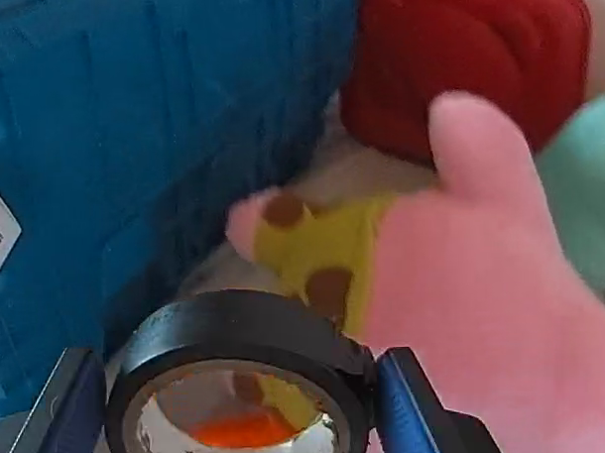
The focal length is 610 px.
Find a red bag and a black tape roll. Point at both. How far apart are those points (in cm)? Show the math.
Red bag: pixel (508, 39), depth ≈ 57.2 cm
Black tape roll: pixel (265, 334), depth ≈ 11.6 cm
Offset across the image ≈ 33.1 cm
Depth offset = 57.2 − 11.6 = 45.6 cm
Distance = √(offset across the image² + depth offset²) = √(33.1² + 45.6²) = 56.3 cm
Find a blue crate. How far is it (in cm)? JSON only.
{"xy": [128, 78], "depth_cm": 34.9}
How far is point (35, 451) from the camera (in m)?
0.09
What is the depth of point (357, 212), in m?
0.29
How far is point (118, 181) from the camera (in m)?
0.36
